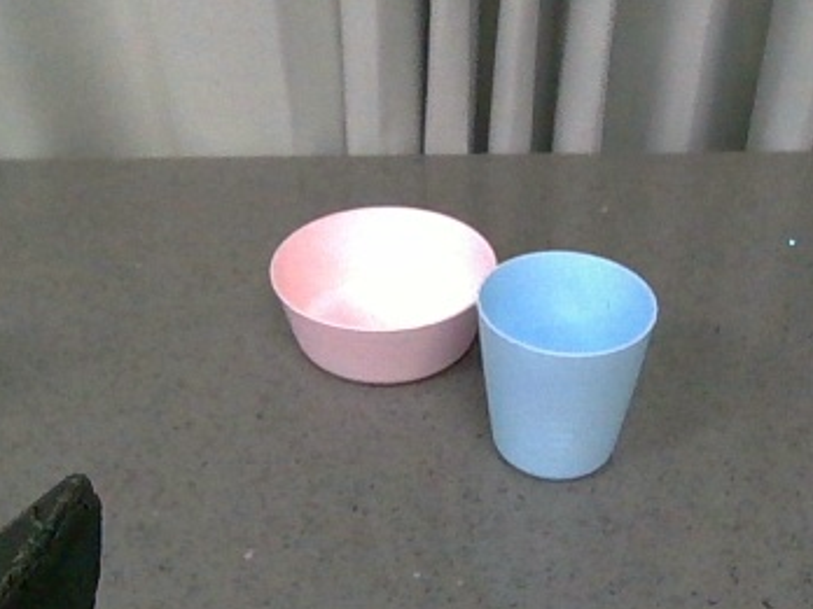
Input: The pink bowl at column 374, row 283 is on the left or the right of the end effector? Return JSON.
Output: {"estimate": "left"}
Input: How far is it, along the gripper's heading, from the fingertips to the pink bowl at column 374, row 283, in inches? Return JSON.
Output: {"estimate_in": 15.7}
